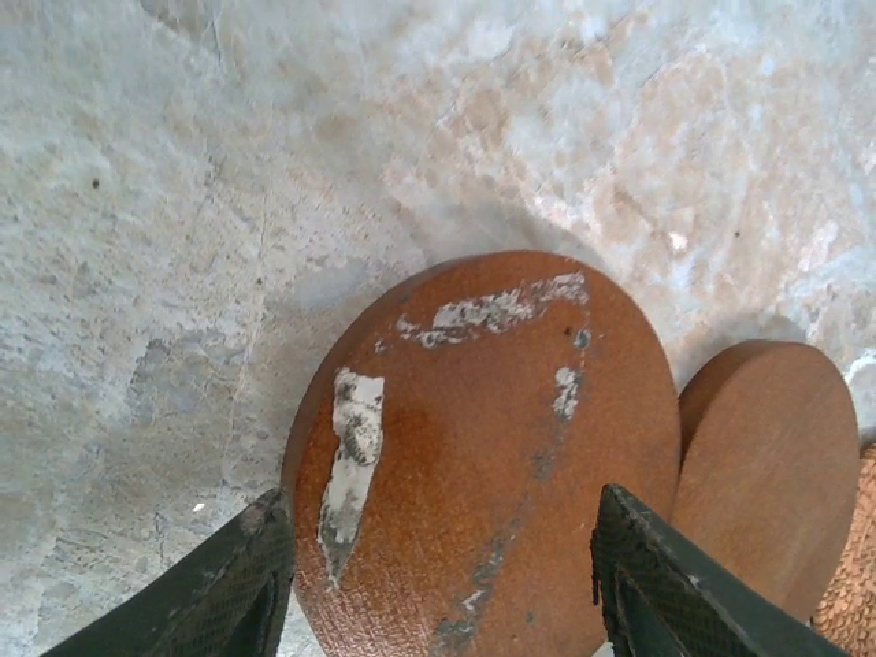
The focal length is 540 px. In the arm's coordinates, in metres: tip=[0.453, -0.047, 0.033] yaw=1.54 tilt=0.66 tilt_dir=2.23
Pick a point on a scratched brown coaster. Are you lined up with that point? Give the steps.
Scratched brown coaster: pixel (467, 420)
Going straight down, the gripper lands at: (405, 489)
Offset right in the picture ≈ 0.015 m
Offset up in the picture ≈ 0.012 m
Picture right, in the arm's axes = (cos(yaw), sin(yaw)) = (cos(1.54), sin(1.54)) = (0.031, 1.000)
Picture up, in the arm's axes = (-sin(yaw), cos(yaw)) = (-1.000, 0.031)
Move = offset right × picture right + offset up × picture up = 0.015 × (0.031, 1.000) + 0.012 × (-1.000, 0.031) = (-0.012, 0.015) m
Target = tip + move = (0.453, -0.047) + (-0.012, 0.015) = (0.441, -0.032) m
Distance to move = √((-0.012)² + 0.015²) = 0.019 m
Lined up (within 0.02 m)? 0.019 < 0.02, so yes
